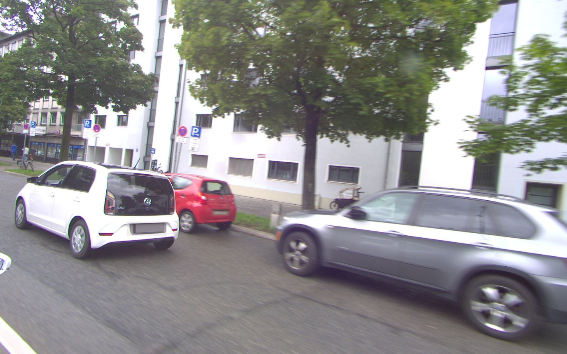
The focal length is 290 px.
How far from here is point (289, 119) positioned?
323 inches

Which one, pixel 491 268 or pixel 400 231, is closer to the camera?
pixel 491 268

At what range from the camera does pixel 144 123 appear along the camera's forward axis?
24620 millimetres

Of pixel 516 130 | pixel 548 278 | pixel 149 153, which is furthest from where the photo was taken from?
pixel 149 153

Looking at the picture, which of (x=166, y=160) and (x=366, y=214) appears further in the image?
(x=166, y=160)

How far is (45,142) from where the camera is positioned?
33048 millimetres

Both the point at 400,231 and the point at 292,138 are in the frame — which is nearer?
the point at 400,231

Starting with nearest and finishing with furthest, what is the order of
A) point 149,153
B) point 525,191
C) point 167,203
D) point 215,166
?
point 167,203 < point 525,191 < point 215,166 < point 149,153

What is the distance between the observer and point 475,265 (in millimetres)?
3823

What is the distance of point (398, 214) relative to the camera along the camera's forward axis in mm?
4353

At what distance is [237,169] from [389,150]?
9.79 metres

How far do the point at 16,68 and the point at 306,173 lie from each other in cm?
1499

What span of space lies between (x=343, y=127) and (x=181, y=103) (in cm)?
1659

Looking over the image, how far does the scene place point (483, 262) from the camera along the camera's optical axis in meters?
3.78

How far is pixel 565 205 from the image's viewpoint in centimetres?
1139

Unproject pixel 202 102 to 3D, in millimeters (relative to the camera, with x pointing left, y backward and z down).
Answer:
(2479, -8751, -2374)

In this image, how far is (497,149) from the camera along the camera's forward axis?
7152 mm

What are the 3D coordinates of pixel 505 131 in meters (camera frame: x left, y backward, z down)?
(-5.55, -7.32, -1.30)

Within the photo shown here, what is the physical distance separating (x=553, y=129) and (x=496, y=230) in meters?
4.41

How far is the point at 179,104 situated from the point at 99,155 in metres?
13.3

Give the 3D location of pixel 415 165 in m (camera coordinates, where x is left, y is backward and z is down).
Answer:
(-7.63, -17.04, -1.07)

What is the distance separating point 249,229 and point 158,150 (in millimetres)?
18310

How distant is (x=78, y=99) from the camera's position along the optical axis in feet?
57.3
